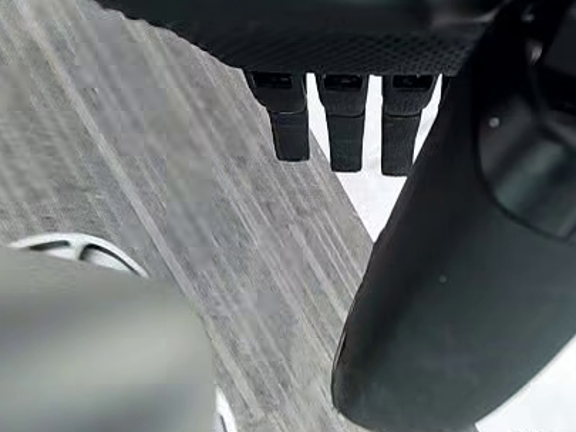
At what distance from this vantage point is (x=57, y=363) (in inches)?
4.17

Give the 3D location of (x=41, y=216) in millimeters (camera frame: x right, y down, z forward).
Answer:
(-301, -1, 599)

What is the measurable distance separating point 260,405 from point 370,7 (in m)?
0.635

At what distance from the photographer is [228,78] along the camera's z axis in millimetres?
678

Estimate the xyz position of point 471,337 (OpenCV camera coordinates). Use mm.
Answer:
(26, 18, 58)

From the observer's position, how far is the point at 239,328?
62.7 cm

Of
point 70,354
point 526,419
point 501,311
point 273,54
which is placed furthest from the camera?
point 526,419

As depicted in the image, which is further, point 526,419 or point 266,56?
point 526,419

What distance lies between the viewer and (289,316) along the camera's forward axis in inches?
25.22

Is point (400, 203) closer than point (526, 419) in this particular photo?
Yes

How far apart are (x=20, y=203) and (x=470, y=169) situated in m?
0.649

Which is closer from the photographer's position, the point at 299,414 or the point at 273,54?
the point at 273,54

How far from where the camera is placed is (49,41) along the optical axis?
24.82 inches

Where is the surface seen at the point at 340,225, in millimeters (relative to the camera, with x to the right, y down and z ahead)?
(85, 14, 677)

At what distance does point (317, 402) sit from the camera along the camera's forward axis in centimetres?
63.1

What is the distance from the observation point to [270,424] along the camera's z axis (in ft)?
2.022

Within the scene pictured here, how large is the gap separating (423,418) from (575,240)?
0.045m

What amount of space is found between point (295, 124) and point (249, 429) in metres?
0.571

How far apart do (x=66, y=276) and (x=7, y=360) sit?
0.081 ft

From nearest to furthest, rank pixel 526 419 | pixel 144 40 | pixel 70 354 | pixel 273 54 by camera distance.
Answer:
1. pixel 273 54
2. pixel 70 354
3. pixel 526 419
4. pixel 144 40

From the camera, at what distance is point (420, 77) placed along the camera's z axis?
103 millimetres

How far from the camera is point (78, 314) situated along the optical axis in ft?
0.375

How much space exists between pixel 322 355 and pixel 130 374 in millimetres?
563
